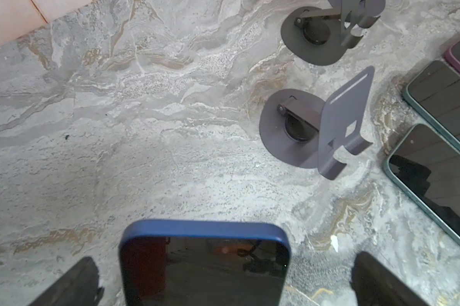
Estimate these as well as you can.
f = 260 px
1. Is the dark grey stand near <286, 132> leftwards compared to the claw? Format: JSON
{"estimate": false}
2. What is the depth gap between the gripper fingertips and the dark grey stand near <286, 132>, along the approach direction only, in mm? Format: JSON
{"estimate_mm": 168}
